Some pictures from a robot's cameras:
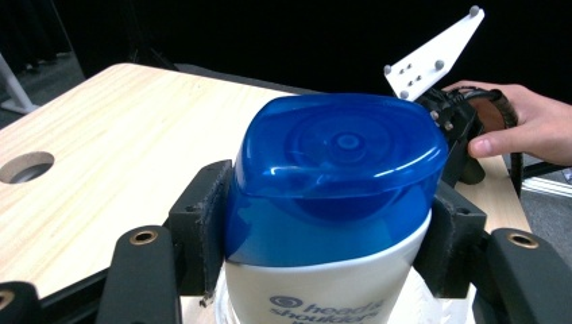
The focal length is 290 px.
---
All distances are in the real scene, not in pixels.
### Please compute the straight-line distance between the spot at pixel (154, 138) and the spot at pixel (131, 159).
The distance is about 4.1 cm.

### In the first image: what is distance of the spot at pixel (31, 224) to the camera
The depth is 25.9 cm.

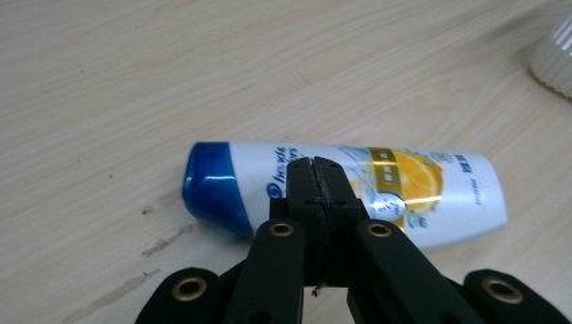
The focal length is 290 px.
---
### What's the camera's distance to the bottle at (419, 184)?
About 15.1 cm.

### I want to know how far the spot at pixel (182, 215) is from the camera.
About 17.5 cm from the camera.

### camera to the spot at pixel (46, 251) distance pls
The camera is 16.0 cm from the spot at pixel (46, 251).

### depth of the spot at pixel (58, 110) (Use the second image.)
I'd say 21.6 cm.

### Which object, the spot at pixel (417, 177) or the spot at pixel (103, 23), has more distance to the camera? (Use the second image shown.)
The spot at pixel (103, 23).

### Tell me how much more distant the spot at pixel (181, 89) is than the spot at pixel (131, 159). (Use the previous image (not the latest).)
Approximately 11.0 cm.

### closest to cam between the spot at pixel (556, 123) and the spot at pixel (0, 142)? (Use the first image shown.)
Looks like the spot at pixel (556, 123).

